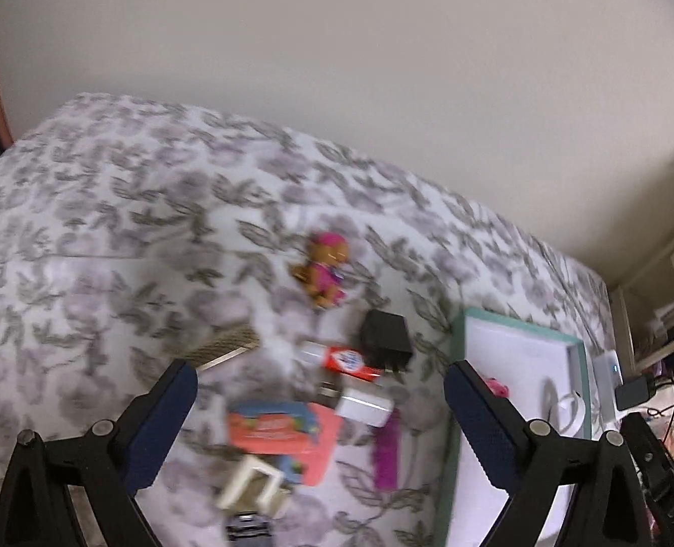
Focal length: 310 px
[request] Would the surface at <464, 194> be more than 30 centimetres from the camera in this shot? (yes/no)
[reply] Yes
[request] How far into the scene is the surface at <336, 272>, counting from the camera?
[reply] 30.6 centimetres
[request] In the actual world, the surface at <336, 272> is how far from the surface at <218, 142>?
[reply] 28.5 centimetres
